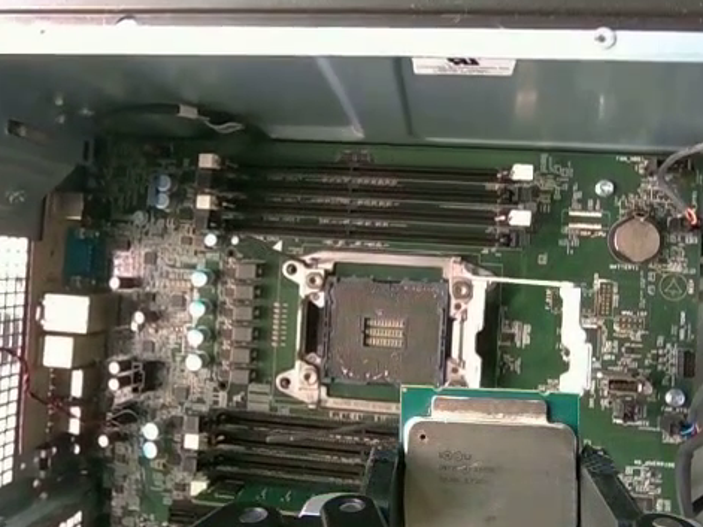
Work out how far the spot at (391, 351) is from the camera's viewpoint.
28.1 cm
How far back from the lens is the cpu at (491, 497)?
14.8 cm
Is the spot at (687, 236) at less than 40 cm from the camera? Return a boolean.
true
What is the depth value of the spot at (32, 208)?
25.8 cm
distance camera the spot at (2, 294)
25.9 cm
What distance separates the spot at (284, 330) from the camera?
29.2 cm
What's the camera depth reading for the spot at (132, 518)?
30.4 cm
